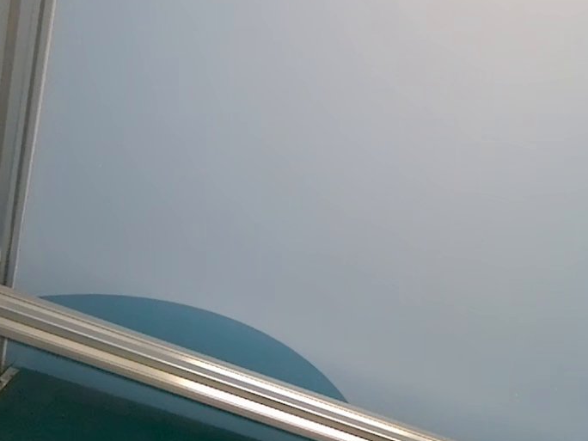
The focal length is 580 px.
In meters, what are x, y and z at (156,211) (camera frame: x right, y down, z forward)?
(-0.121, -0.004, 0.529)

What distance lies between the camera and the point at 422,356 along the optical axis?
55.6cm

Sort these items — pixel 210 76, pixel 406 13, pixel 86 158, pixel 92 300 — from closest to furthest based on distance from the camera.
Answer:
pixel 406 13, pixel 210 76, pixel 86 158, pixel 92 300

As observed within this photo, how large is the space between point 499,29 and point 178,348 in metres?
0.384

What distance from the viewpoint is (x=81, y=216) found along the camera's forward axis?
1.762ft

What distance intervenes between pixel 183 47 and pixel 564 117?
31.7 centimetres

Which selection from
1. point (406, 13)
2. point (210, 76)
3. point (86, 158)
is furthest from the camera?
point (86, 158)

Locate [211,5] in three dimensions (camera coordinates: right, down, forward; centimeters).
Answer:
(-6.4, -15.5, 46.7)

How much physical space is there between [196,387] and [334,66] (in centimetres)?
29.5

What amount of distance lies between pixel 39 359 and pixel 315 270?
0.918 feet

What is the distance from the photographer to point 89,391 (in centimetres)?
58.1

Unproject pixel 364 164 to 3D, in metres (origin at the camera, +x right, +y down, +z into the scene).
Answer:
(0.062, -0.042, 0.498)

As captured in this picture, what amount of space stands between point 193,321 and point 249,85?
0.218 meters

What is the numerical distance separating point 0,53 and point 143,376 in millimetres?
278

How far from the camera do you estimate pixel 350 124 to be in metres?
0.487

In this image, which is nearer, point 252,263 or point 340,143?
point 340,143

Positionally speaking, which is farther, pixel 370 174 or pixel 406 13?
pixel 370 174

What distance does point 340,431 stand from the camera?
543mm

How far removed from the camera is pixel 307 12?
46.2 centimetres

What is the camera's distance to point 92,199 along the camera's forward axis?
1.739 ft

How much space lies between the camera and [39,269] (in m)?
0.559

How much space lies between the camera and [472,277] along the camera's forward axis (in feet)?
1.716
